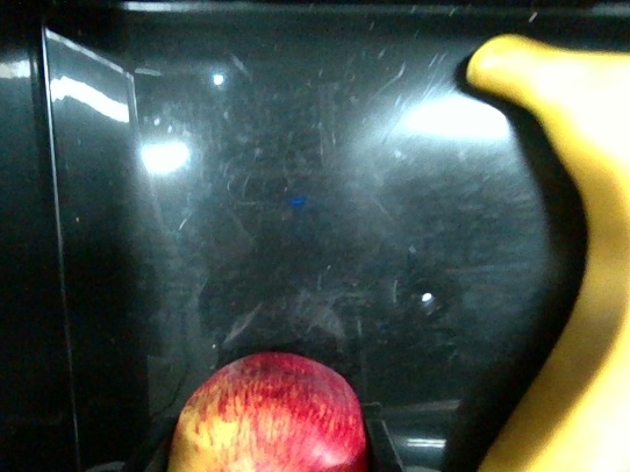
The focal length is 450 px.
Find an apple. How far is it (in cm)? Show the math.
Position in the image: (269, 465)
Edges: (170, 455), (366, 455)
Apparent span = 366 - 170 = 196 px
Actual span ~ 5.9 cm
Depth = focal length * actual span / apparent span = 450 * 5.9 / 196 = 13.5 cm
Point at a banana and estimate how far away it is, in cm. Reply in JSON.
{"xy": [589, 419], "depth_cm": 15.0}
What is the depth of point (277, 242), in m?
0.179
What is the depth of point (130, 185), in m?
0.177
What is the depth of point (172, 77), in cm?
16.7
